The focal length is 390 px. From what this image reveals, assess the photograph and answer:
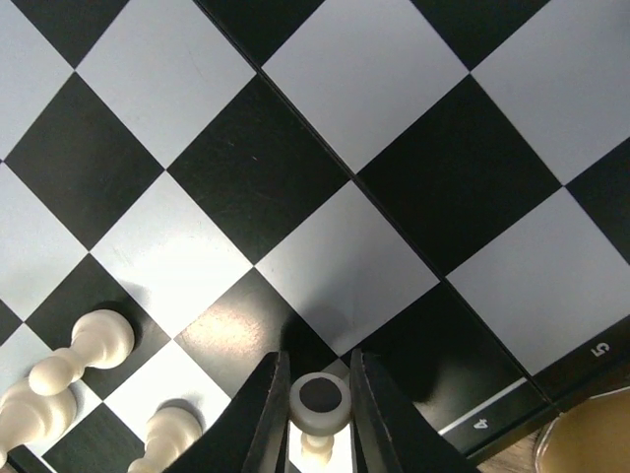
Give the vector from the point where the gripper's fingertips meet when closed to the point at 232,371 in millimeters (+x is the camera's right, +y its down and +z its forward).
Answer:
(-23, 1, 7)

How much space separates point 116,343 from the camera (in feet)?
0.322

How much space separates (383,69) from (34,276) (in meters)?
0.105

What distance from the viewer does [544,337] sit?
0.292ft

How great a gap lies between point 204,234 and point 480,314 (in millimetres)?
69

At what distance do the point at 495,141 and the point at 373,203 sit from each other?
2.9cm

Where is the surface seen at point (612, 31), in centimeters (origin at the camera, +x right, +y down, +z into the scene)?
(5.9, -4.0, 7.5)

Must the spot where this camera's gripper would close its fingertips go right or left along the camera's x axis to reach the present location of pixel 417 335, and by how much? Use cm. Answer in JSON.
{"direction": "right", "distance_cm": 2.4}

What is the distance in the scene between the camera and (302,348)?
0.320 ft

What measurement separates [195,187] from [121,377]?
0.059 meters

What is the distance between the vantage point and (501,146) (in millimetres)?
82

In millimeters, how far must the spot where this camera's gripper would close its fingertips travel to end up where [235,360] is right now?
23

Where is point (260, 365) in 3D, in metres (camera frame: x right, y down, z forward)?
(-0.012, 0.028, 0.084)

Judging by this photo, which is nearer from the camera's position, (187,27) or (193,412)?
(187,27)

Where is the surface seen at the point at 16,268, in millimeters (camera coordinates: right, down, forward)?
(-81, 9, 104)

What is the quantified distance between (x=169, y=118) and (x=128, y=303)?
0.049 meters

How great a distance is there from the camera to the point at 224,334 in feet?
0.327

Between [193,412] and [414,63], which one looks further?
[193,412]

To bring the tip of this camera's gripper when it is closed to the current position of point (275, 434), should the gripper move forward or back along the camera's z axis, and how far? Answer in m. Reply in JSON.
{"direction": "back", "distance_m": 0.023}

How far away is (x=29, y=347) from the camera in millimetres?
109

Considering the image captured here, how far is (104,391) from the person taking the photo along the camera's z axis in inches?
4.29

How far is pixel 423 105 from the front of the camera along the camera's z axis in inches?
3.23

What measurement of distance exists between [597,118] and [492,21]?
0.029 meters

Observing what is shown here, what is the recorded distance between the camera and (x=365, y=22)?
0.080m
